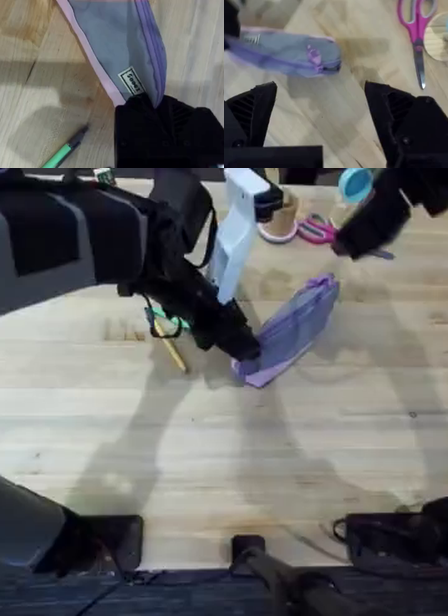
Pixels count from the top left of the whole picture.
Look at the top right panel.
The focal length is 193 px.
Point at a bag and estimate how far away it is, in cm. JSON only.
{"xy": [280, 52], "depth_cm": 29.9}
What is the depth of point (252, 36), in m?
0.334
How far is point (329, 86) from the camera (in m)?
0.415
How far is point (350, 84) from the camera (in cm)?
41.7
